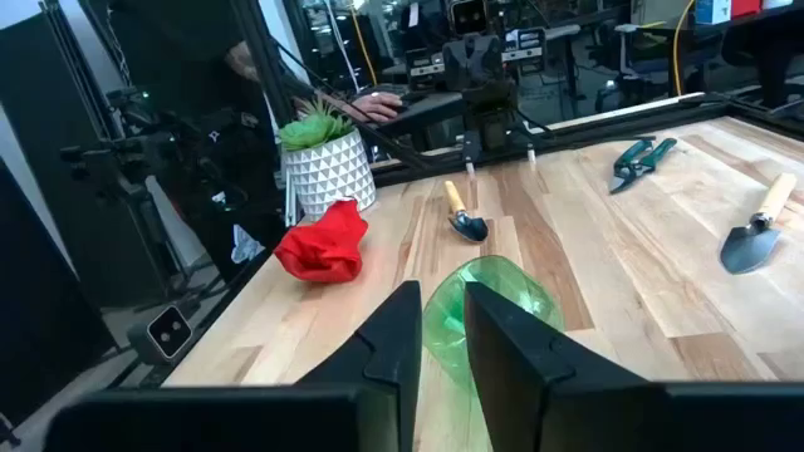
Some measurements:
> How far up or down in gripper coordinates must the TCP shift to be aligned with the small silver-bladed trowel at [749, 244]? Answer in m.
0.083 down
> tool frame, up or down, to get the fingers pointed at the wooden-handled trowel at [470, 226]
down
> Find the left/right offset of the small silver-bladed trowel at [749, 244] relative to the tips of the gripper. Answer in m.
0.287 to the right
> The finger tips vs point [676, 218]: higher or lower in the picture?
Lower.
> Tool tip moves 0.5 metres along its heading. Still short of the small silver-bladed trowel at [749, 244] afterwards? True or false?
False.
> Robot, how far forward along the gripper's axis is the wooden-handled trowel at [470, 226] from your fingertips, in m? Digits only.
0.374
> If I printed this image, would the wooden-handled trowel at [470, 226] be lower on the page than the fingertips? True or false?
False.
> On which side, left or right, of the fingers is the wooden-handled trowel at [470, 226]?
right
